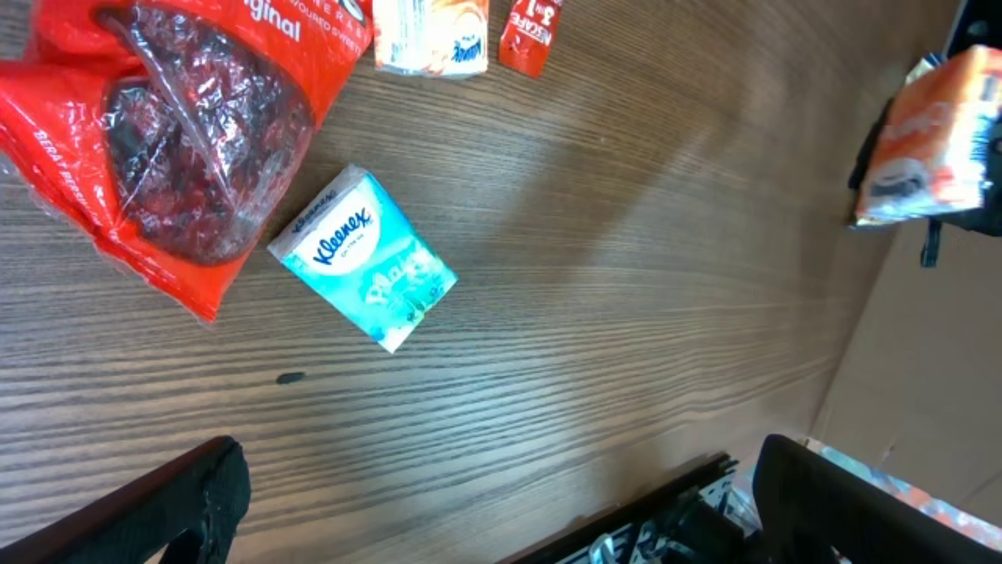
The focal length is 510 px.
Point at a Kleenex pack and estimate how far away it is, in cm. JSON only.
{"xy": [353, 249], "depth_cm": 21.1}
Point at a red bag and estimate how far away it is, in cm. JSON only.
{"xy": [168, 94], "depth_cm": 13.7}
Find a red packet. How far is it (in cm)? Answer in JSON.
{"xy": [520, 30], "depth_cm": 25.6}
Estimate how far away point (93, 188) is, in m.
0.144
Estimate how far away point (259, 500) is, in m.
0.260
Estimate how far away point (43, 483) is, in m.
0.196
